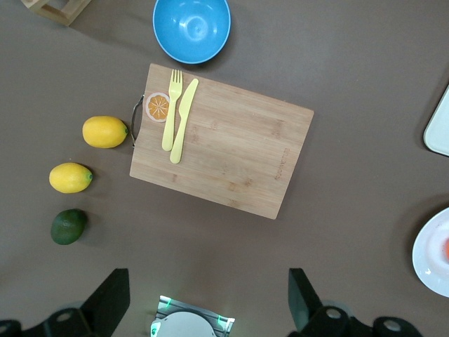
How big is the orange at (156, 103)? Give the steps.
Real size ~ 5.5 cm
Edge pixels: (154, 120), (158, 92)
Apparent size = sqrt((158 - 154)**2 + (120 - 92)**2) = 28 px
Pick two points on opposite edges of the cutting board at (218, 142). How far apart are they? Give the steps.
Real size ~ 32.3 cm
Edge pixels: (141, 119), (294, 165)
Apparent size = sqrt((294 - 141)**2 + (165 - 119)**2) = 160 px
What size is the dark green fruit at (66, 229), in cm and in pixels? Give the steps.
Real size ~ 7.9 cm
Edge pixels: (61, 244), (74, 209)
Apparent size = sqrt((74 - 61)**2 + (244 - 209)**2) = 37 px
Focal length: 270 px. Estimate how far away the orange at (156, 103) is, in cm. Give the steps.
Distance = focal length * real size / apparent size = 270 * 5.5 / 28 = 53.0 cm
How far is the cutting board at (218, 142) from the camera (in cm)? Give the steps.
Distance = focal length * real size / apparent size = 270 * 32.3 / 160 = 54.5 cm
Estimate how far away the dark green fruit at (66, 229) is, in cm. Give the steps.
Distance = focal length * real size / apparent size = 270 * 7.9 / 37 = 57.6 cm
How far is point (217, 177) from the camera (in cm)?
56.9
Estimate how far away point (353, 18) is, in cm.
48.5
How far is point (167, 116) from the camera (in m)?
0.538
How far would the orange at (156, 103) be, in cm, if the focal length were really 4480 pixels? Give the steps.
Distance = focal length * real size / apparent size = 4480 * 5.5 / 28 = 880.0 cm
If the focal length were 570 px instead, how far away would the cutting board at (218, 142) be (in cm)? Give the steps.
Distance = focal length * real size / apparent size = 570 * 32.3 / 160 = 115.1 cm
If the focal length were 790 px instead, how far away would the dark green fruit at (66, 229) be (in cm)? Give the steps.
Distance = focal length * real size / apparent size = 790 * 7.9 / 37 = 168.7 cm
